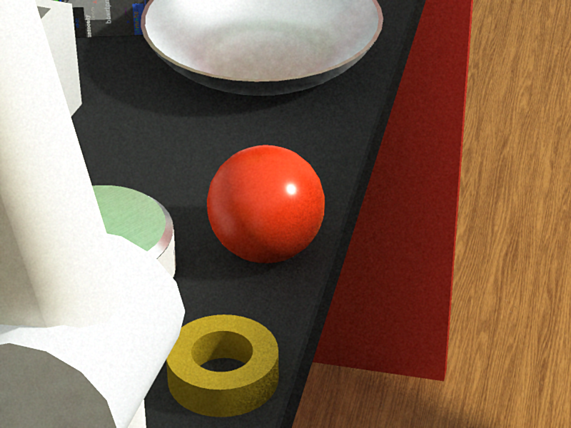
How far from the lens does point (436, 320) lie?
5.704 feet

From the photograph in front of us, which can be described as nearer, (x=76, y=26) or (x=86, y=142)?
(x=86, y=142)

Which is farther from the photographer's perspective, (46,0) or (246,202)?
(46,0)

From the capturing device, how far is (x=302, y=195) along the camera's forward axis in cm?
86.9

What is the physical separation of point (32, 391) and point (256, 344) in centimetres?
23.6

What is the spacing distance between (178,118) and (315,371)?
82.0cm

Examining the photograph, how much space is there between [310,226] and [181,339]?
10.4 cm

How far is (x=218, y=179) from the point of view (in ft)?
2.89

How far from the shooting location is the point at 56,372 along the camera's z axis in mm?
588

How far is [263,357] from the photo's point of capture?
0.81 metres

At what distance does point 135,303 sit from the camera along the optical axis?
620 mm

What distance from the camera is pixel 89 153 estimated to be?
996 millimetres

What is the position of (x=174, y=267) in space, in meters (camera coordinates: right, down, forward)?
(-0.062, 0.030, 0.889)

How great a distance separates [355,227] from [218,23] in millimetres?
608

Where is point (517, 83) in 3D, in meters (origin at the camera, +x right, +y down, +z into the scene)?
(0.337, -0.189, 2.295)

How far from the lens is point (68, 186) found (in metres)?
0.57

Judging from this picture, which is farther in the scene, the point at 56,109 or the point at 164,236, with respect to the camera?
the point at 164,236
